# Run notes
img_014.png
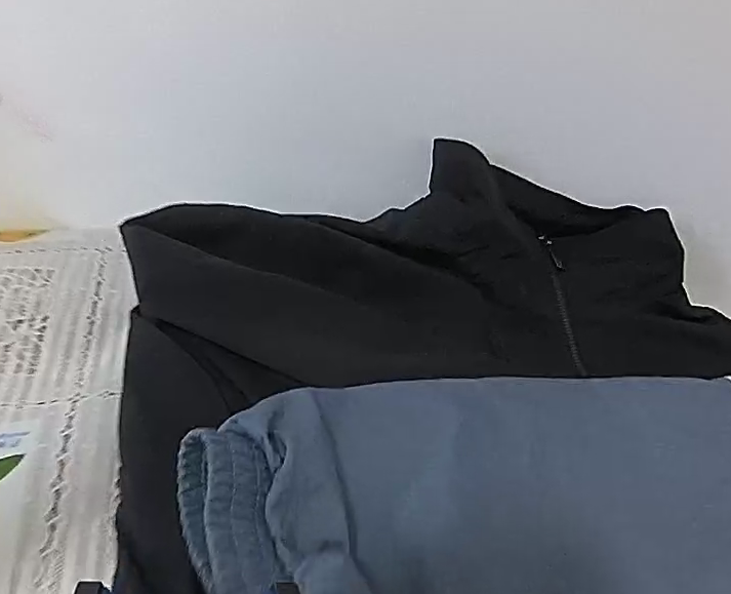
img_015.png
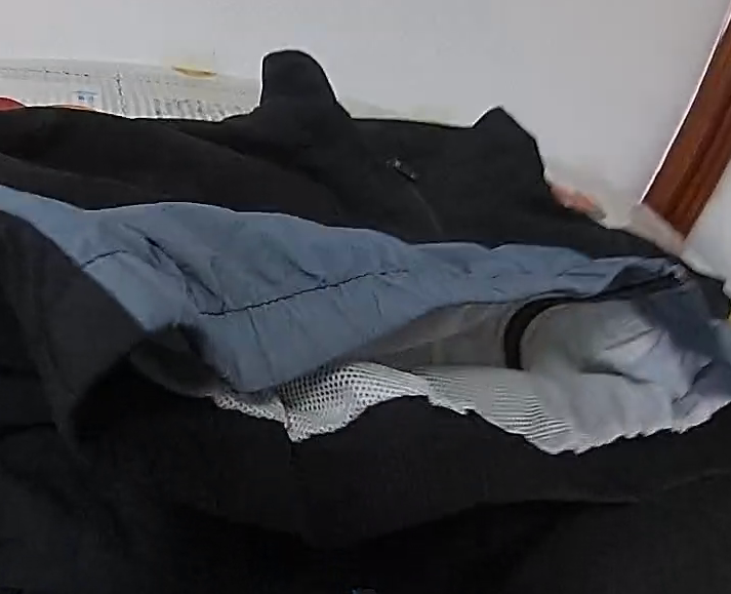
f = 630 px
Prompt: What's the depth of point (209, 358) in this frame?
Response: 14.6 cm.

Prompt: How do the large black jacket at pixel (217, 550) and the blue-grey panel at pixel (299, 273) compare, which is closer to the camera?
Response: The large black jacket.

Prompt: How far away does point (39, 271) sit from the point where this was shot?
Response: 11.4 cm.

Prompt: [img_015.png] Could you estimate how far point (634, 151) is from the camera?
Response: 74.0 cm.

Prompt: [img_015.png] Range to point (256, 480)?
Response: 14.2 cm.

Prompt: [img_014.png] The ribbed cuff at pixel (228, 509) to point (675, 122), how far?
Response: 41.9 cm.

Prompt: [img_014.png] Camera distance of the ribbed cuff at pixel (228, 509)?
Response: 17.6 cm.

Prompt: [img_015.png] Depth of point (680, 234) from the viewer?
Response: 77.3 cm.

